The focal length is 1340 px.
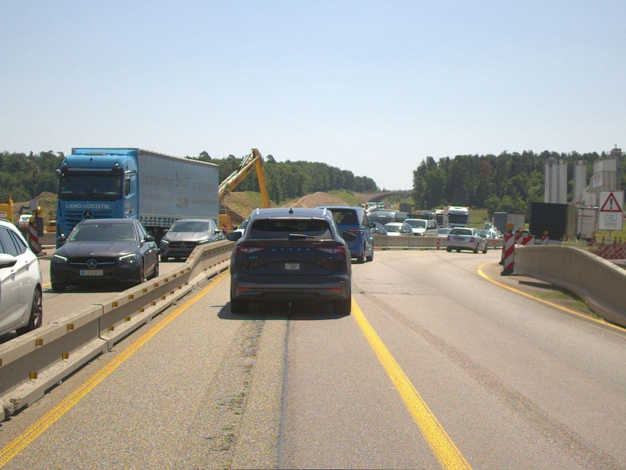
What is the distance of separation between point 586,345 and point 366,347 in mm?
2882

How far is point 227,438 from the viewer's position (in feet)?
30.0

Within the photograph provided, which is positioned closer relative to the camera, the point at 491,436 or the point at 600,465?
the point at 600,465

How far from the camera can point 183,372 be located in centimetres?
1282

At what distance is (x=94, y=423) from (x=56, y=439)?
0.69 m

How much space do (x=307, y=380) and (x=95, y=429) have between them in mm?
3112

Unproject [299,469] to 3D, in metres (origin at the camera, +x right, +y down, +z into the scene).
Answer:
(-0.08, 1.39, 8.03)

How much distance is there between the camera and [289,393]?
11226mm

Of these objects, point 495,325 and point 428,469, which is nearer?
point 428,469

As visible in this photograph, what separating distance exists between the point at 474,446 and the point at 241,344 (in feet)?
22.5

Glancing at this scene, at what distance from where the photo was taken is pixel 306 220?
1894 cm

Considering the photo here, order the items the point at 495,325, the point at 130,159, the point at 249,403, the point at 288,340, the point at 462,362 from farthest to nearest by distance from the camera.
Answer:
the point at 130,159, the point at 495,325, the point at 288,340, the point at 462,362, the point at 249,403

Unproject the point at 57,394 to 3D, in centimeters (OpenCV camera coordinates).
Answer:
(-214, 132, 1120)

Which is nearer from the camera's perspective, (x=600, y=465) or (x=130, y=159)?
(x=600, y=465)

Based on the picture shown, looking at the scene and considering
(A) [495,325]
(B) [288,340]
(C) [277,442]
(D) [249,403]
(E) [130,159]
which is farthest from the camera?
(E) [130,159]

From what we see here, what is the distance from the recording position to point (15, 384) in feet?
31.5

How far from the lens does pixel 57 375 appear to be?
37.6ft

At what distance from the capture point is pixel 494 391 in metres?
11.6

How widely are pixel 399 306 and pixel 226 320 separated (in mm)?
4441

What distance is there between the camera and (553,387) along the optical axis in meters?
12.1

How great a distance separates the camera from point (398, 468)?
802cm

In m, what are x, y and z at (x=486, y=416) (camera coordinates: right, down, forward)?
(1.32, 1.37, 10.24)

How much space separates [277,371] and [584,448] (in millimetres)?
4567
